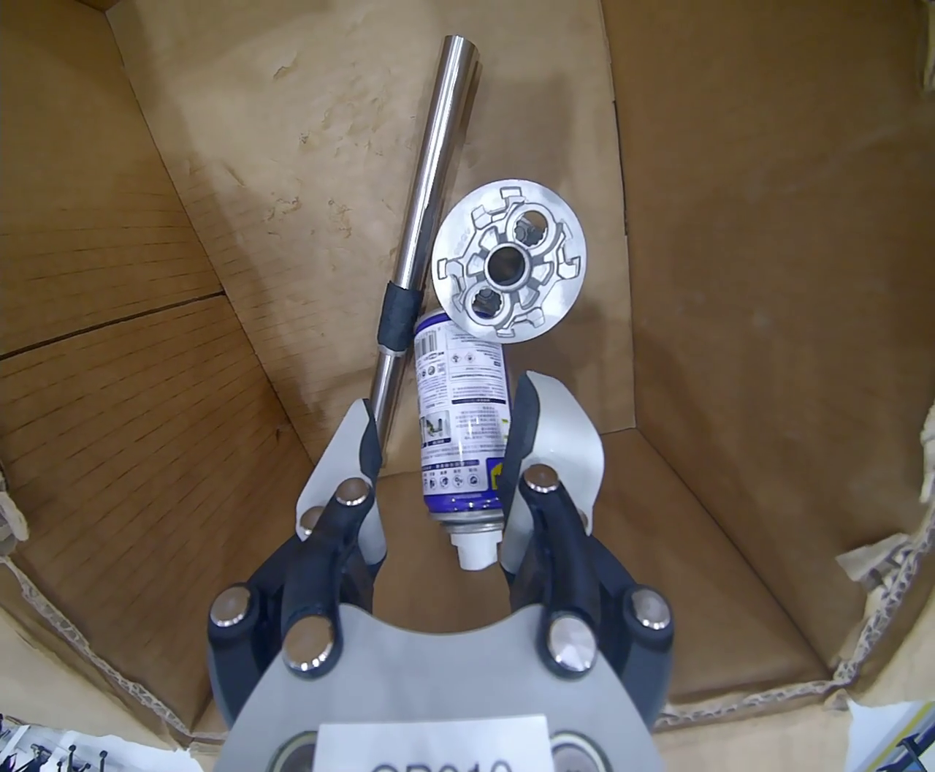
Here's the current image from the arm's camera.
Ignore everything else; how wide is the round machined metal disc at (508, 256)?
Answer: approx. 5.8 cm
Can you measure the round machined metal disc at (508, 256) to the spray can at (459, 371)?
Answer: approx. 5.2 cm
